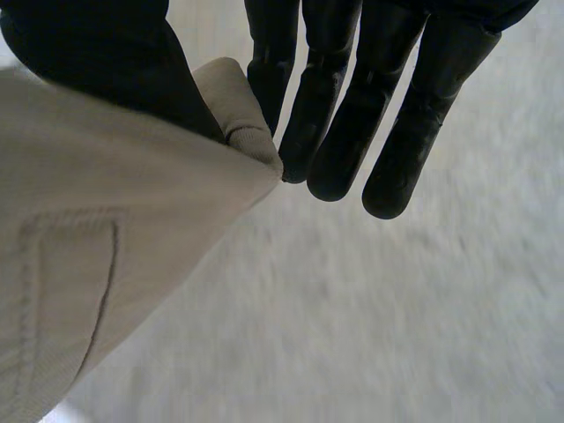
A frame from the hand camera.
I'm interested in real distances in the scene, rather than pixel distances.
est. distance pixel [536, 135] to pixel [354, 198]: 14.2 inches
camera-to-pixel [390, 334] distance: 22.5 inches
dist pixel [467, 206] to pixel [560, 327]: 9.4 inches
